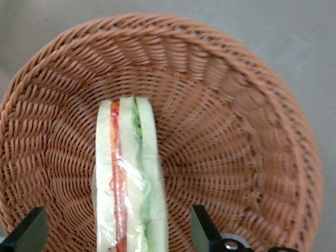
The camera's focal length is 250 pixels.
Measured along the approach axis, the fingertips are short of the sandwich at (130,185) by 1.4 centimetres.
